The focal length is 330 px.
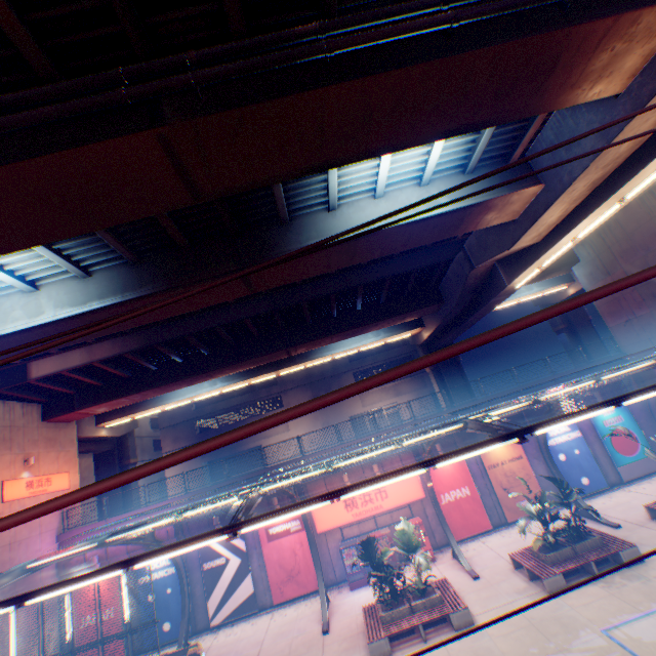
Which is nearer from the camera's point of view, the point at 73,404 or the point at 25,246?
the point at 25,246

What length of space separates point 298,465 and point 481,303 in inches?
591

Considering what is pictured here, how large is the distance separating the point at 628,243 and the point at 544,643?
20.9 metres

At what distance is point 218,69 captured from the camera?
5.95 m

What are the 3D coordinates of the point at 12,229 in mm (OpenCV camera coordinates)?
(-6839, -2146, 7117)

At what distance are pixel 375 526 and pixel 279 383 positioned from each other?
83.5ft

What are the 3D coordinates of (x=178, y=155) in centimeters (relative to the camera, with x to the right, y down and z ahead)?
(-303, -351, 667)

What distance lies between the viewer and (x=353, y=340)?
90.3 feet

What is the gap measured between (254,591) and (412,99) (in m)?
23.3

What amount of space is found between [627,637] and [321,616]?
39.5 ft

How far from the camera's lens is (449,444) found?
20438 mm

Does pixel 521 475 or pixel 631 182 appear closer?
pixel 631 182

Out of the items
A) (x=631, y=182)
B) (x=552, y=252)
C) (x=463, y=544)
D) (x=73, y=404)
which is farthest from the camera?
(x=73, y=404)

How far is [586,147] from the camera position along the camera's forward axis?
998 cm

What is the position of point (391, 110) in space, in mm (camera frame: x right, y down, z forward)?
(1377, -4757, 7164)

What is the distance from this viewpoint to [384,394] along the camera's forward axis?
1658 inches

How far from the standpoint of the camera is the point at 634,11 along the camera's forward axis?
6727mm

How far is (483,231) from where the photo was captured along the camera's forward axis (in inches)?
636

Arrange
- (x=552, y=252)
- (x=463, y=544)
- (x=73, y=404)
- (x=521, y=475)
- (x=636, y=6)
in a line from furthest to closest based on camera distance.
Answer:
(x=73, y=404) → (x=521, y=475) → (x=463, y=544) → (x=552, y=252) → (x=636, y=6)

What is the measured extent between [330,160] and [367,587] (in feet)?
65.5

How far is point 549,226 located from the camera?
534 inches

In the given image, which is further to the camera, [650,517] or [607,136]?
[650,517]

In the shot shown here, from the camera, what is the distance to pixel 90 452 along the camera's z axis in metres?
28.0
